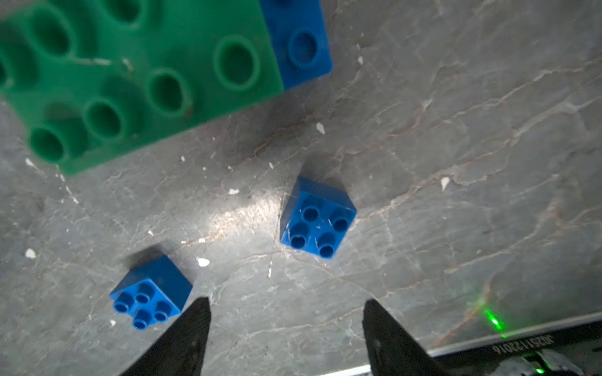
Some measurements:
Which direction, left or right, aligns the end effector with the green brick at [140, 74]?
left

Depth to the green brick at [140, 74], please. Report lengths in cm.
4.8 centimeters

